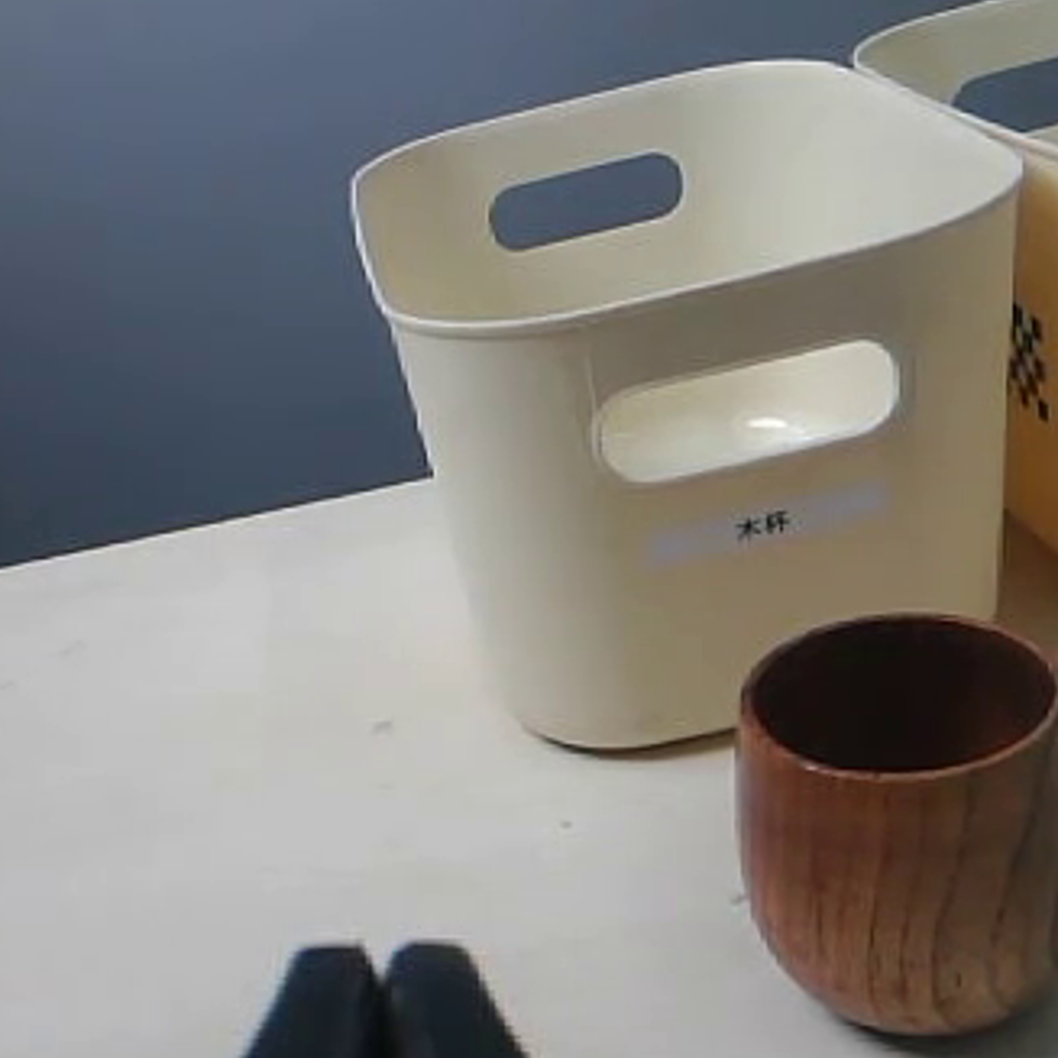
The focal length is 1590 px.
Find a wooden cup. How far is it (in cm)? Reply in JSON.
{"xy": [920, 820], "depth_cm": 33.7}
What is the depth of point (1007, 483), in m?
0.564
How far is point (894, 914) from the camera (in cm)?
35.0
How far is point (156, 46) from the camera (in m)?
0.959
